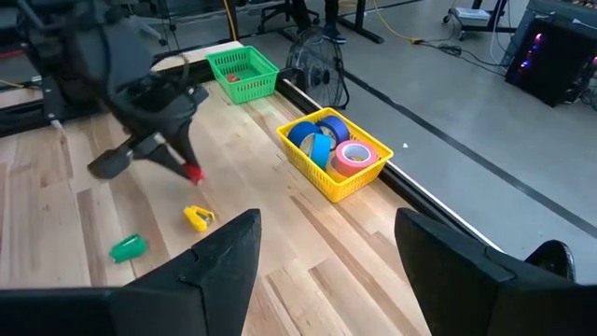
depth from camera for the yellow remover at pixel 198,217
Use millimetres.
About 405 mm

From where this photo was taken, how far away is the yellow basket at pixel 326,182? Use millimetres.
About 420 mm

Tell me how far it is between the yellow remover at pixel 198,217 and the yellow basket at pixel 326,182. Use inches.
About 7.1 in

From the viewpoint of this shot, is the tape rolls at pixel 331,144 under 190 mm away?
No

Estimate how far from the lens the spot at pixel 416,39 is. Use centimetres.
About 311.1 cm

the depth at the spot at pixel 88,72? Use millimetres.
About 279 mm

